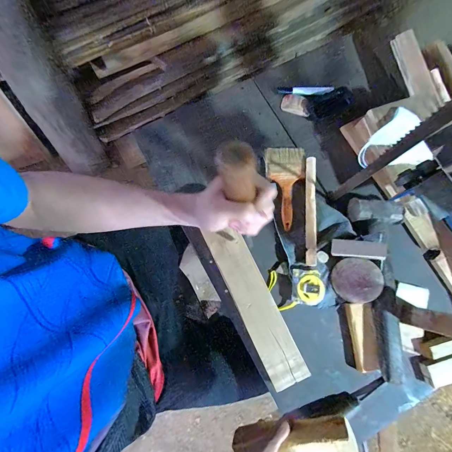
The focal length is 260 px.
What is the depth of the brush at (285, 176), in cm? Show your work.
Edges: (286, 147), (286, 231)
Physical size across the view ≈ 18.6 cm
Size in the image = 231 - 147 = 84 px
Distance from the camera = focal length × physical size / size in the image = 260 × 18.6 / 84 = 57.6 cm
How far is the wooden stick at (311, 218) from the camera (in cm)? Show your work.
Edges: (311, 156), (311, 266)
Physical size across the view ≈ 23.6 cm
Size in the image = 266 - 156 = 110 px
Distance from the camera = focal length × physical size / size in the image = 260 × 23.6 / 110 = 55.8 cm
